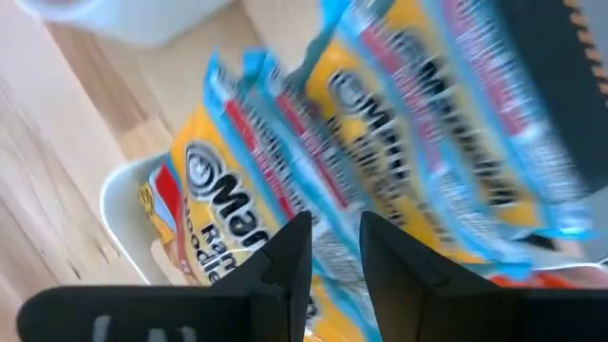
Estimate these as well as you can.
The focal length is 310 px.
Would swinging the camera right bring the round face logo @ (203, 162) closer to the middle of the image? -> No.
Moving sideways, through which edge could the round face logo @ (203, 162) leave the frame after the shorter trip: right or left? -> Left.
